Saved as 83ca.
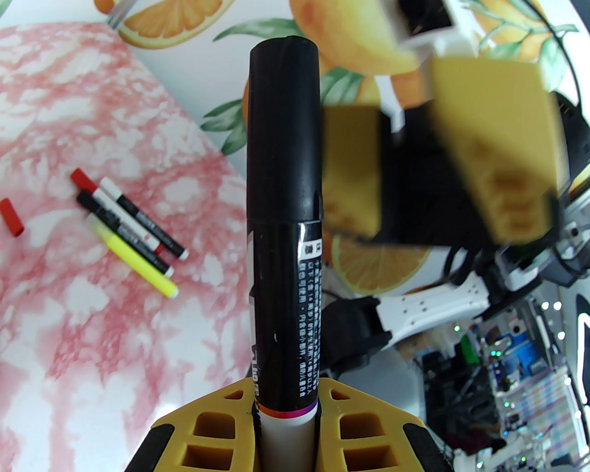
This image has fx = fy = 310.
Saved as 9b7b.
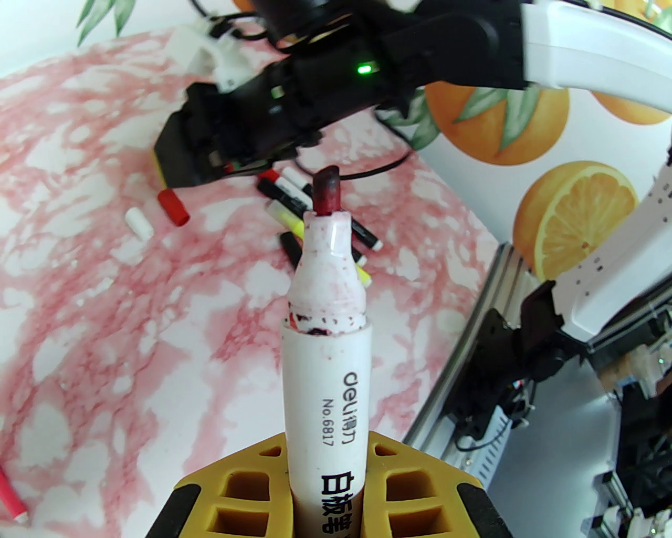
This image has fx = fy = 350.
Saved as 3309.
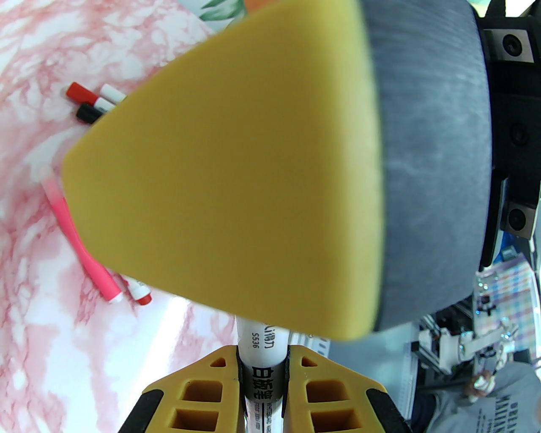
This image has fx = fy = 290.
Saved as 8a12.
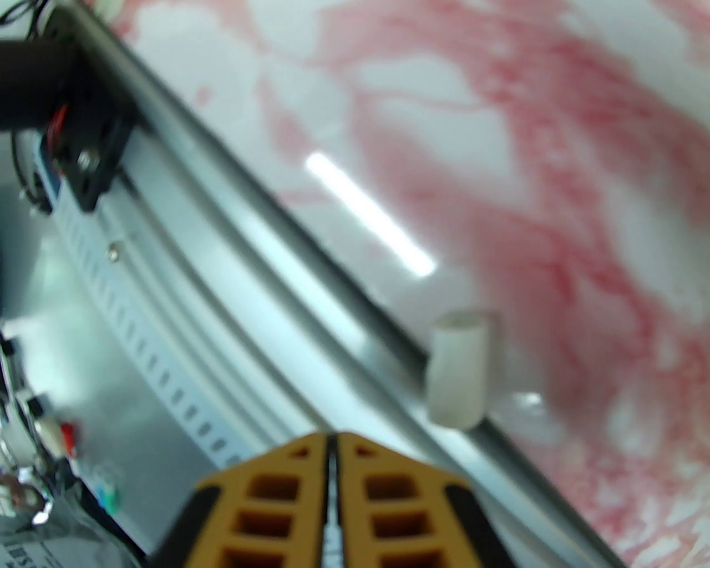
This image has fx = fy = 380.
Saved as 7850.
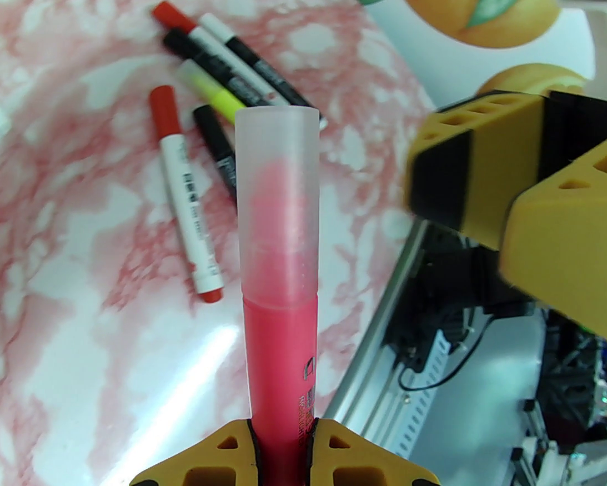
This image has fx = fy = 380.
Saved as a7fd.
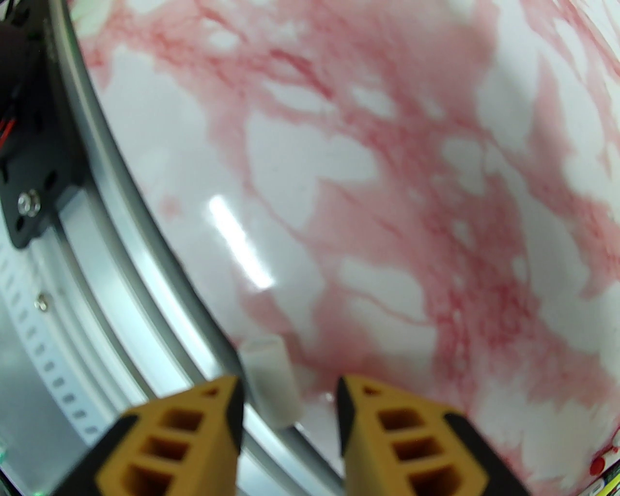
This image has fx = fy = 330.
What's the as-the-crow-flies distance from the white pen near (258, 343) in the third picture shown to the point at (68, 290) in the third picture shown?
191 mm
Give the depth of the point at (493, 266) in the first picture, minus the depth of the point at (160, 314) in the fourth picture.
238 mm
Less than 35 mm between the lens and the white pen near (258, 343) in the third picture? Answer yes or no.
no
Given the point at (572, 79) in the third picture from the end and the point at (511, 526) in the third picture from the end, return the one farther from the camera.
the point at (511, 526) in the third picture from the end
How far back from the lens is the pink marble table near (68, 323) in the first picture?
218 mm
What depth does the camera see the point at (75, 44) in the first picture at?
375 mm
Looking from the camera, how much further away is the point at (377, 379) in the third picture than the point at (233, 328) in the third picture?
166 mm
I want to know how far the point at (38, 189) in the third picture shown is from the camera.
183 mm
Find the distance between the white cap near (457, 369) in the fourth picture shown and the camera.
90 mm
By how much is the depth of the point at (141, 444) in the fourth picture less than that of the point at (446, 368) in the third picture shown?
482 mm
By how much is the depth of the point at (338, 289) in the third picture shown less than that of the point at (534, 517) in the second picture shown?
294 mm
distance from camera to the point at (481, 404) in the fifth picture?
461 mm
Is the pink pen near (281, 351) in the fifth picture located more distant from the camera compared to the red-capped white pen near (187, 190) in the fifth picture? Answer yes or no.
no
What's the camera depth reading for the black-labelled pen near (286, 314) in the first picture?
57 mm
